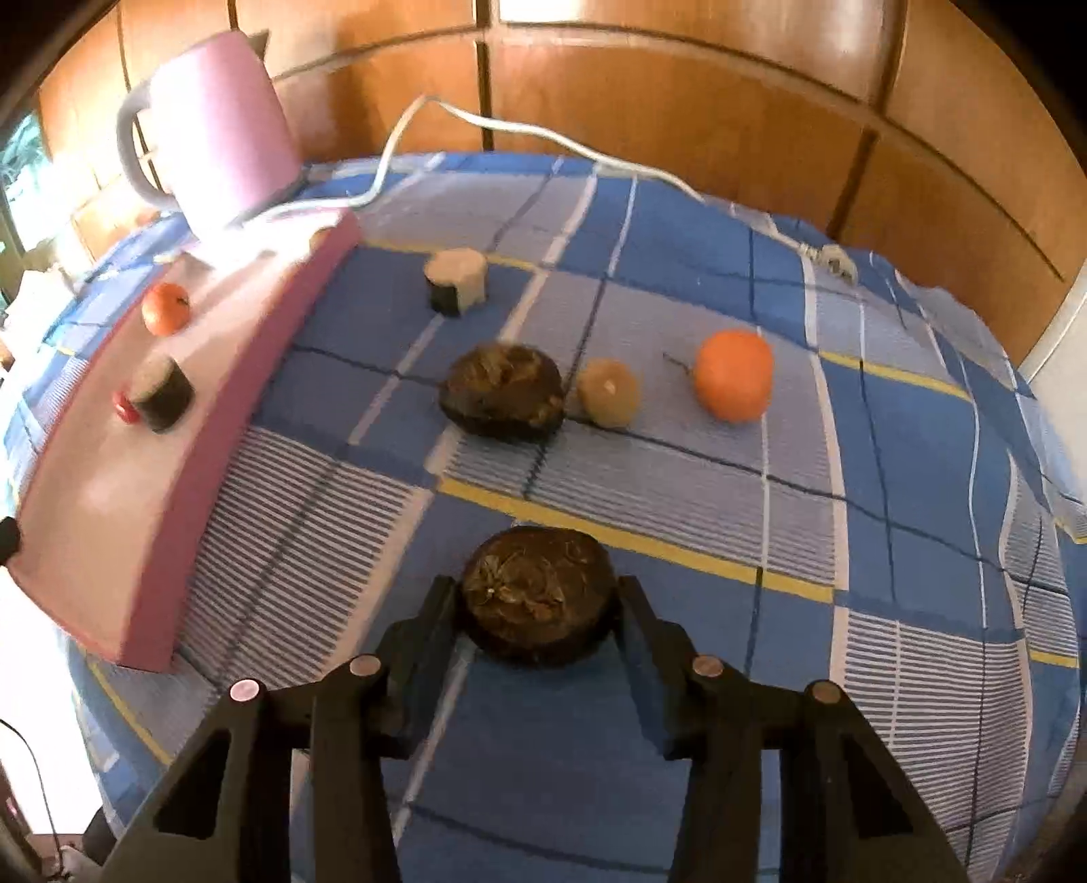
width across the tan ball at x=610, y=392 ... 2.5 cm
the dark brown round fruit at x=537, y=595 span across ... 4.2 cm
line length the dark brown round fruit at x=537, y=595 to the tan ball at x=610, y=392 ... 8.6 cm
